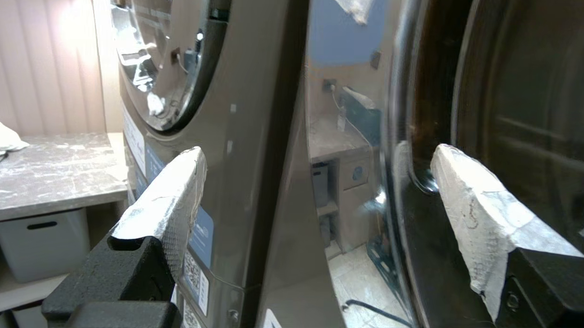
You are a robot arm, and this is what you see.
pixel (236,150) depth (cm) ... 35.6
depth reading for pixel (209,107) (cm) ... 35.1
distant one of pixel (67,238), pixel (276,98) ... pixel (67,238)
